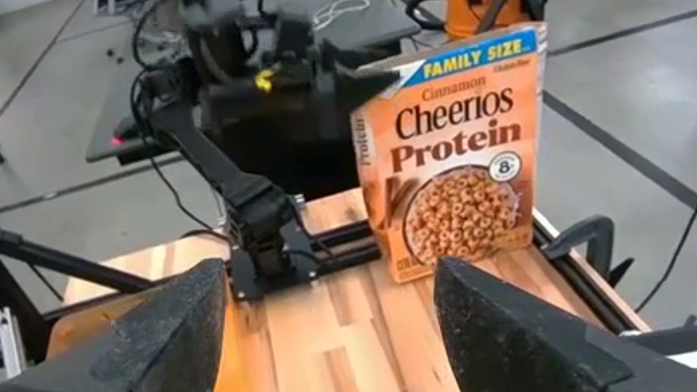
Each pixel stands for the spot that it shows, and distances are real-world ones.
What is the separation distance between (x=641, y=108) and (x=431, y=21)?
4.522 feet

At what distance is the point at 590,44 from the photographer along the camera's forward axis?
125.38 inches

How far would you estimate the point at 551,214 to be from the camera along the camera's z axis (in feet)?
6.856

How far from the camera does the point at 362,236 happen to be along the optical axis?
2.687ft

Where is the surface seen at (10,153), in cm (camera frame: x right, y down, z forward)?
(-228.2, -28.7, 323.4)

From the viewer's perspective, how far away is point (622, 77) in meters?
2.821

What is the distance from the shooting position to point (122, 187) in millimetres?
2687

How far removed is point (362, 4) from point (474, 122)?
2.516 feet

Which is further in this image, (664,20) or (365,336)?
(664,20)

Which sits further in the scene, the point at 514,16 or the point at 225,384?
the point at 514,16

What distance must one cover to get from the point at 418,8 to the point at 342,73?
3.202 metres

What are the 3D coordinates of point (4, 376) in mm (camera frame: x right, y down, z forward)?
(-502, 265, 700)

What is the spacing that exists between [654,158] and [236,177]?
83.21 inches

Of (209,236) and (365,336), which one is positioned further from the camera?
(209,236)

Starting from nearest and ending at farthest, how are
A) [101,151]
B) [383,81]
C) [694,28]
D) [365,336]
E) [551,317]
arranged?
[551,317], [383,81], [365,336], [101,151], [694,28]

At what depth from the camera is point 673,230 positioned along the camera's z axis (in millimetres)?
1936

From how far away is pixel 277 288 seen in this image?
2.466 ft

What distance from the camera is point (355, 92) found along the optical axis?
0.557 m

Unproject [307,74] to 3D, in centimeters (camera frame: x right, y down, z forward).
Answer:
(-4.4, -12.7, 54.1)

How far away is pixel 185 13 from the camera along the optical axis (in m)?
0.508

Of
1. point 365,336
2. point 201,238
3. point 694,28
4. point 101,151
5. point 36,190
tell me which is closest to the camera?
point 365,336

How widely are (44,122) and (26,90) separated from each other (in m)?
0.910

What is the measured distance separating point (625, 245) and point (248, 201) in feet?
5.411
